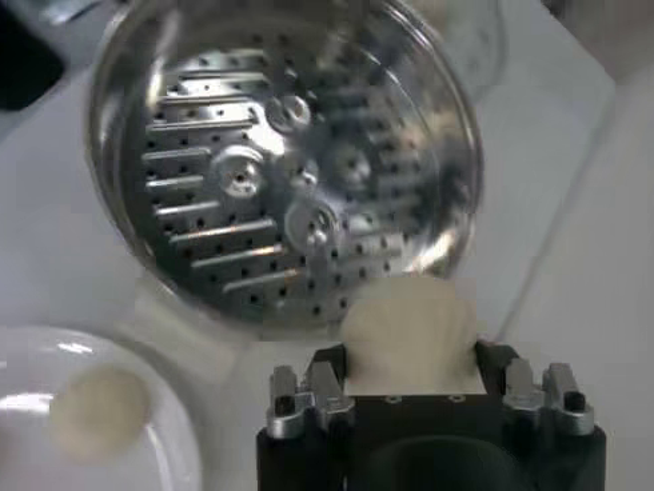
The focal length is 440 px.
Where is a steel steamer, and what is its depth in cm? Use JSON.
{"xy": [286, 160], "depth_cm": 39.4}
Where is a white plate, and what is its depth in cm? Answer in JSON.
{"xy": [166, 442], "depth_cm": 43.5}
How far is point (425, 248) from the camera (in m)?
0.412
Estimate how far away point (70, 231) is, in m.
0.445
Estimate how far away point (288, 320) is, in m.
0.375
